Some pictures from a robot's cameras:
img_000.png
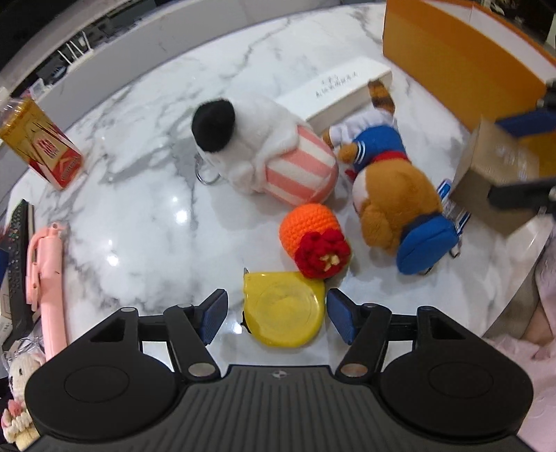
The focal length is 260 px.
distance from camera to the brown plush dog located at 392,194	0.132 metres.
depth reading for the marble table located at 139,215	0.216 metres.
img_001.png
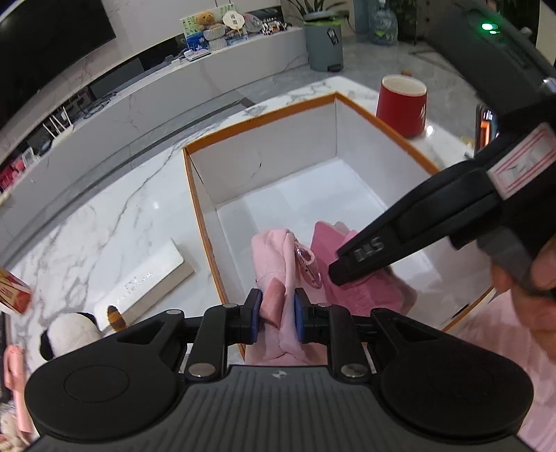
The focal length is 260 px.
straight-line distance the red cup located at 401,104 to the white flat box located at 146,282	0.424 metres.
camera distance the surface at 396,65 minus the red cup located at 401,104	1.121 metres.
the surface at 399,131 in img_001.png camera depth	0.368 metres.
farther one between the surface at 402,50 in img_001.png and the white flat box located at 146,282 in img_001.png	The surface at 402,50 in img_001.png.
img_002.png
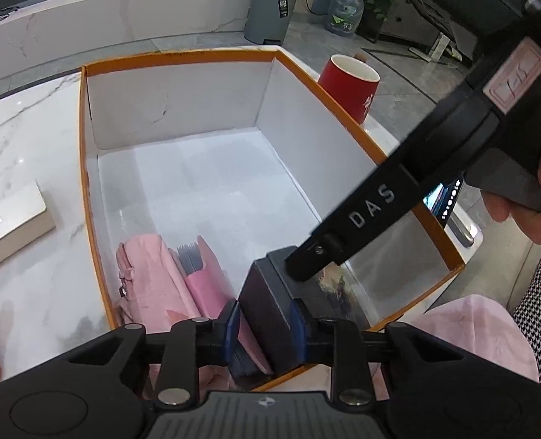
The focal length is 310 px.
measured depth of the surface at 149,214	0.272 metres.
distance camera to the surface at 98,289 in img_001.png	0.310 metres.
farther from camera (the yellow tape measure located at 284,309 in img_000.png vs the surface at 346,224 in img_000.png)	The surface at 346,224 in img_000.png.
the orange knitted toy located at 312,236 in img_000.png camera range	0.139 metres.
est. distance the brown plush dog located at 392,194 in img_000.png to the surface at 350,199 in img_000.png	0.063 metres.
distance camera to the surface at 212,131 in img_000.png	0.139 metres.
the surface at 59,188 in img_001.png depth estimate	1.198 metres.
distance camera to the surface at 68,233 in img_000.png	0.225 metres.
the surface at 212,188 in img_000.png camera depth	0.216 metres.
